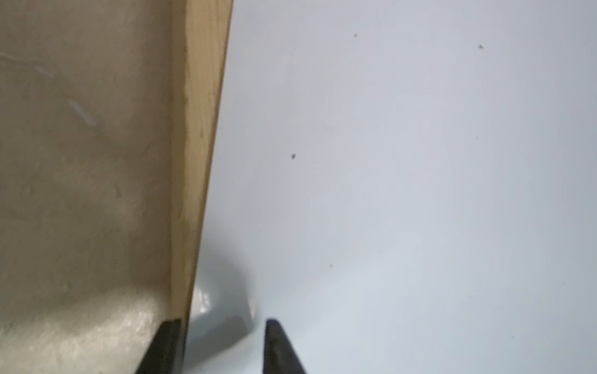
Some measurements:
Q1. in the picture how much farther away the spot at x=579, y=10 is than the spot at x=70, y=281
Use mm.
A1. 70 millimeters

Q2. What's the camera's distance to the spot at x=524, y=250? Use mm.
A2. 184 millimeters

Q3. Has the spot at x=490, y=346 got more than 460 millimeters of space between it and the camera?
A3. no

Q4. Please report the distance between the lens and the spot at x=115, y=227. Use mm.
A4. 101 millimeters

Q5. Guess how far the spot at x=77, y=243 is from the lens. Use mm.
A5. 97 millimeters

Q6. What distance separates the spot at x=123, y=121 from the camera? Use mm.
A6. 94 millimeters

